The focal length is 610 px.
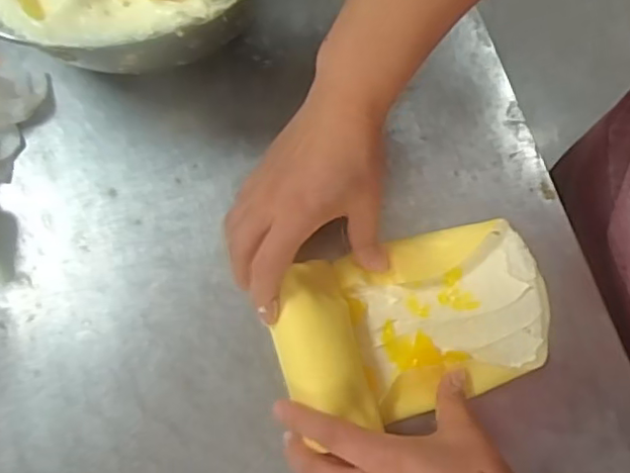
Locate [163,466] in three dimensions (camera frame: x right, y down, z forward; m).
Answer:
(-0.096, 0.145, 0.388)

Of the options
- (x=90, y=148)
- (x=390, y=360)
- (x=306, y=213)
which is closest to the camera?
(x=306, y=213)

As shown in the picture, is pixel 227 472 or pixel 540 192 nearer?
pixel 227 472

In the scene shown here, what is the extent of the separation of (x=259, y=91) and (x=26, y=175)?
176 millimetres

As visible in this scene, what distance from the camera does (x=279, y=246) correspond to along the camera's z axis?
36.1 centimetres

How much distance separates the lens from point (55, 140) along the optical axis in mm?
441

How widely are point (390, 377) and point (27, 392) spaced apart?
0.235 meters

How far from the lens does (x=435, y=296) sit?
41.3 cm

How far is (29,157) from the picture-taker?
438mm

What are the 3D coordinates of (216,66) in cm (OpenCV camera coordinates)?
(-7.3, -12.6, 45.2)

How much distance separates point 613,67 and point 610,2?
20.1 cm

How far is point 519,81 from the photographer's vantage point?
1221mm

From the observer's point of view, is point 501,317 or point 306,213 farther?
point 501,317

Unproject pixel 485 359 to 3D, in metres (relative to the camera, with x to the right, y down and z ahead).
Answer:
(0.113, 0.081, 0.401)

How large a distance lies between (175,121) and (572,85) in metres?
0.998

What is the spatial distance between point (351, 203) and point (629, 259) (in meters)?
0.248

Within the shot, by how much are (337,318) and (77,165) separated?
0.710 feet

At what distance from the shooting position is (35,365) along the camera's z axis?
1.316 feet

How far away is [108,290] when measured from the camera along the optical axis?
415 millimetres

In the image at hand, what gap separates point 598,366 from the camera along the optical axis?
40.8 centimetres

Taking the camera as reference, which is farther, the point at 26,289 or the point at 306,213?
the point at 26,289

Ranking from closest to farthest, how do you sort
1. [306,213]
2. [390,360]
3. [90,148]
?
[306,213]
[390,360]
[90,148]

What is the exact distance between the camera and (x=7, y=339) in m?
0.407
